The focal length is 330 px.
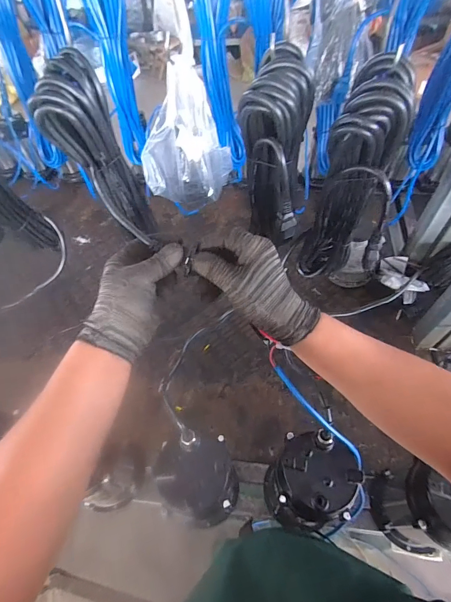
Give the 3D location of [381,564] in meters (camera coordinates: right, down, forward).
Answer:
(0.582, 0.984, 1.245)

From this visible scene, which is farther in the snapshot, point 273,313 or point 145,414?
point 145,414

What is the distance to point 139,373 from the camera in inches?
32.59

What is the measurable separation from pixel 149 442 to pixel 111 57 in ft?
2.67

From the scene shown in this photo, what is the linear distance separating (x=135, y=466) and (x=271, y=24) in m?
0.90

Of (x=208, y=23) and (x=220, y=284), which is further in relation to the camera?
(x=208, y=23)

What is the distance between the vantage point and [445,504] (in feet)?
1.49

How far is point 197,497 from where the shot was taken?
48.0cm

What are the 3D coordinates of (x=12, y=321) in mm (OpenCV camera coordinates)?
(-651, 61, 1018)

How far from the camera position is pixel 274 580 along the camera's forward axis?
13.77 inches

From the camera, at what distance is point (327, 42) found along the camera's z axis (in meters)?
0.57

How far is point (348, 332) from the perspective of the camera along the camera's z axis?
36.5 cm

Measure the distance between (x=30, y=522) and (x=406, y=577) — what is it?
151.2 cm

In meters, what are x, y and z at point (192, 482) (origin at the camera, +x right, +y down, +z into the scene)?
(-0.049, 0.267, 0.489)

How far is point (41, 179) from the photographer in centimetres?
110.6

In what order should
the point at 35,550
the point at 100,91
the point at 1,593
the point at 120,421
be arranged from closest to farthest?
the point at 1,593 → the point at 35,550 → the point at 100,91 → the point at 120,421

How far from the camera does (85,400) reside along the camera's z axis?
0.33 meters

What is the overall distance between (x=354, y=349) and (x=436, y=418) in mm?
103

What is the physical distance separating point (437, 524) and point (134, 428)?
22.99 inches

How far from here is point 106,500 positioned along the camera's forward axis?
686 mm

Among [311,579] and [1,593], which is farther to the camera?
[311,579]

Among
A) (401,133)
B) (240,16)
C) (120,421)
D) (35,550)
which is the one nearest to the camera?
(35,550)

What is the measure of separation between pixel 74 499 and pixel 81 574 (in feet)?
4.53
